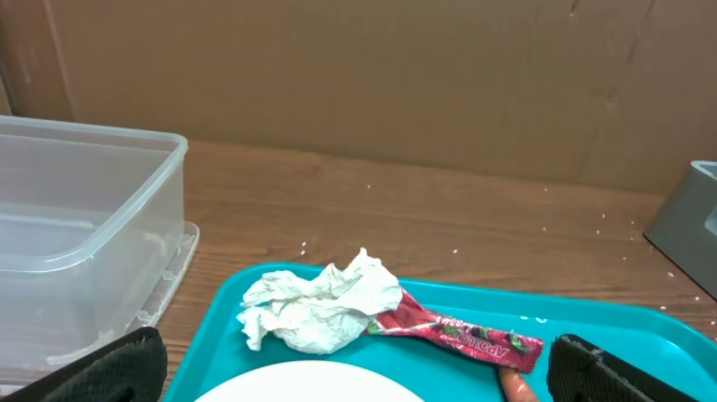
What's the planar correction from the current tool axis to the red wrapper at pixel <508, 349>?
10.5cm to the right, then 14.1cm down
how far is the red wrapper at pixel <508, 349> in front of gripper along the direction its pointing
13.9cm
